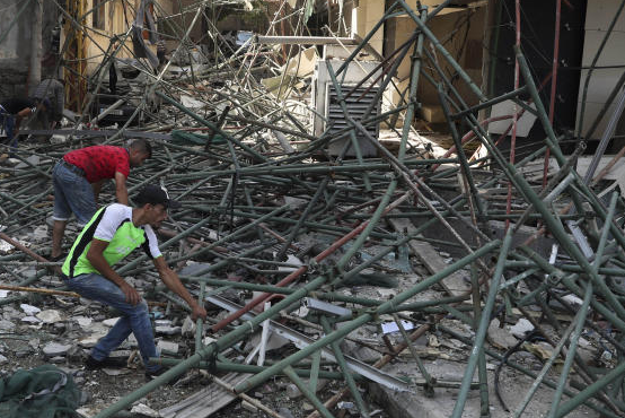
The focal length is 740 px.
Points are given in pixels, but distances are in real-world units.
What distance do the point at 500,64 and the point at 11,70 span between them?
28.1 ft

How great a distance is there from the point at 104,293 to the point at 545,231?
8.21 feet

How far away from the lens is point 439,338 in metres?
4.96

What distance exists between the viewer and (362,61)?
12474mm

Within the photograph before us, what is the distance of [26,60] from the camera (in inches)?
523

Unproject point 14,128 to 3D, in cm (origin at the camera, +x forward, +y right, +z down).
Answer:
(1110, -462, -125)

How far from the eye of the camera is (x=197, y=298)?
16.1 feet

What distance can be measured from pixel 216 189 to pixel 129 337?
2.90m

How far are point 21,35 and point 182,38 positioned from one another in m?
3.72

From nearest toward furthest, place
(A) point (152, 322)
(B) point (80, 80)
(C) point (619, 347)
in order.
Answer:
(C) point (619, 347) → (A) point (152, 322) → (B) point (80, 80)

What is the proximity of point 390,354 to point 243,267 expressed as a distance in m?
1.83

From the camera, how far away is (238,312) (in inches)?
170

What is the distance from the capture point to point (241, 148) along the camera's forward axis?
753 cm

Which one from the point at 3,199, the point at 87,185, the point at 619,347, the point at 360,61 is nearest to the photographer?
the point at 619,347

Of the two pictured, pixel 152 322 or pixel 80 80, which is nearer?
pixel 152 322

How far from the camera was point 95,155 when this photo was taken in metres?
5.96

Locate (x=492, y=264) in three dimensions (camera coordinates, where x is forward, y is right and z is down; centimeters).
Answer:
(435, 101, 32)

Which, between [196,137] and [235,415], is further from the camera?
[196,137]

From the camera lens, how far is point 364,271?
6192mm

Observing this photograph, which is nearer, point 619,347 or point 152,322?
point 619,347

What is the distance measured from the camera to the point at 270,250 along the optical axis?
617 cm

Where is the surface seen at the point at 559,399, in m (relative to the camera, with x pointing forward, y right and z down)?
(2.88, 0.91, 0.71)

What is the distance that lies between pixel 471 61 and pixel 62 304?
10477mm
